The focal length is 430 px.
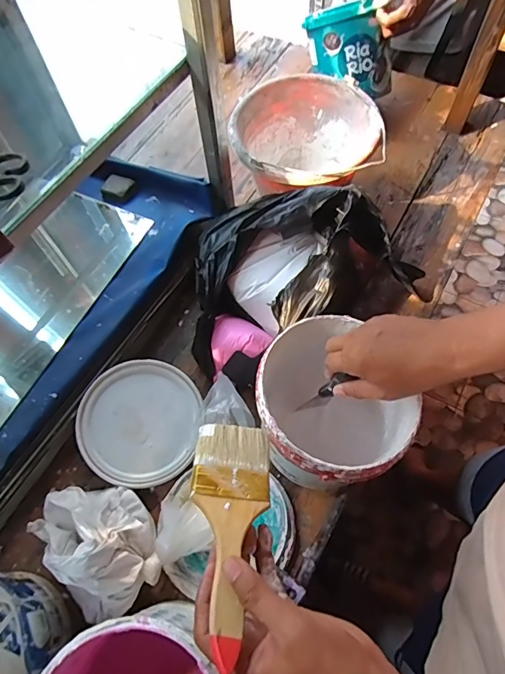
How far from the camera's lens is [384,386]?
420 mm

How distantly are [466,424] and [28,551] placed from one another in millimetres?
1244

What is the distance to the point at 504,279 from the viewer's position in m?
1.579

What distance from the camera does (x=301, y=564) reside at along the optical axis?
0.565 metres

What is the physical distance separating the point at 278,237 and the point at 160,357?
10.44 inches

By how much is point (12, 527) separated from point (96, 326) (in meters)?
0.306

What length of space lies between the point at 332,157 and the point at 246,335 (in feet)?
1.433

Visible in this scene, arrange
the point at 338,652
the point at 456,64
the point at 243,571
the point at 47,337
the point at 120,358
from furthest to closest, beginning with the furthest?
the point at 47,337 → the point at 456,64 → the point at 120,358 → the point at 243,571 → the point at 338,652

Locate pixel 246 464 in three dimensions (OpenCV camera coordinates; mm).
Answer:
(-5, 114, 386)

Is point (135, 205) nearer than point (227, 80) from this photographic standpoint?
Yes

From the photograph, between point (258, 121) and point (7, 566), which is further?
point (258, 121)

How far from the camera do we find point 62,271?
3.835 feet

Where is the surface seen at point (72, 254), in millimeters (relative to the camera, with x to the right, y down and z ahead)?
(-506, -232, 1216)

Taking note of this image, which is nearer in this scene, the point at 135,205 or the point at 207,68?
the point at 207,68

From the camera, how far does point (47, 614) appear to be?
50.4 centimetres

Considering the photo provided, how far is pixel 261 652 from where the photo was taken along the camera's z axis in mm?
296

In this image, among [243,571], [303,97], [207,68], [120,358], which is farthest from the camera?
[303,97]

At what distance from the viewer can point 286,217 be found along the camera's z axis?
0.651 meters

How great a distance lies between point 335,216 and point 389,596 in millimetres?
959

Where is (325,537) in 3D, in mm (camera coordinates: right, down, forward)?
(98, 270, 582)

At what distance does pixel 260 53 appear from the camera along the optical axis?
1.069m

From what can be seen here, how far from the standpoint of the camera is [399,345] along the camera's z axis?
39.8 centimetres

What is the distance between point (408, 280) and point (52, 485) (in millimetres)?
623
